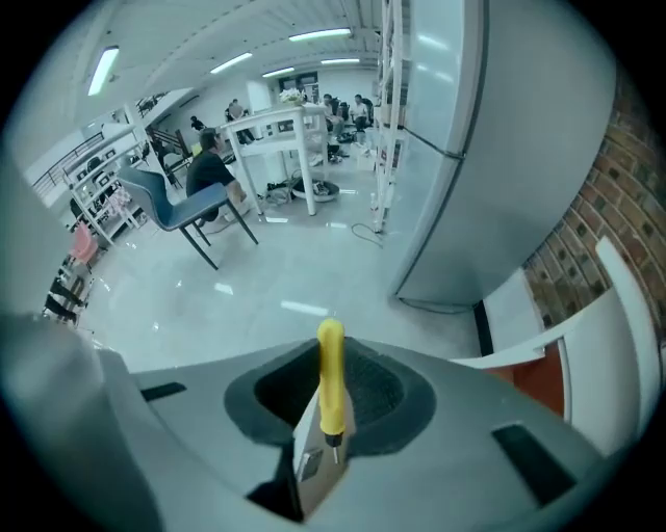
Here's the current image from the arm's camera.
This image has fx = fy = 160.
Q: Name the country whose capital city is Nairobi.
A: Kenya
Q: What distance is the spot at [415, 273] from the camera at? (in centimetres)
A: approximately 57.3 centimeters
Q: How far away does the yellow-handled screwdriver located at [331, 379] sit from the point where this was shot? (in centimetres)
A: approximately 10.4 centimeters
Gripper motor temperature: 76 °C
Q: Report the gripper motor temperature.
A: 76 °C
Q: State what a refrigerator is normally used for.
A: Keeping food and drinks cold
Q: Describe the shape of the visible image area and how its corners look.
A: The view is a wide, rounded fisheye image with black corners.
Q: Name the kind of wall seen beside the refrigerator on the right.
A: A brick wall
